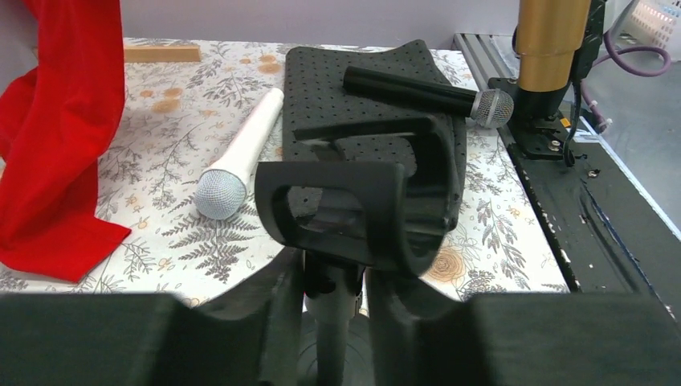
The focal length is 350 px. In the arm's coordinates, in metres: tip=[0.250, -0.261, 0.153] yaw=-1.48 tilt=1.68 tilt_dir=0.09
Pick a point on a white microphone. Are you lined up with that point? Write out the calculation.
White microphone: pixel (226, 177)
Spot straight below the gripper: (340, 365)
Offset right in the picture ~ -0.108 m
Offset up in the picture ~ 0.149 m
Picture right, in the arm's axes = (cos(yaw), sin(yaw)) = (cos(-1.48), sin(-1.48)) = (0.091, -0.996)
Picture up, in the arm's axes = (-sin(yaw), cos(yaw)) = (0.996, 0.091)
Move = offset right * picture right + offset up * picture up = -0.108 * (0.091, -0.996) + 0.149 * (0.996, 0.091) = (0.139, 0.121) m
Goal = tip + move = (0.250, -0.261) + (0.139, 0.121) = (0.389, -0.140) m
Distance to move = sqrt(0.139**2 + 0.121**2) = 0.184 m
Lined up (within 0.02 m)? 0.184 >= 0.02, so no
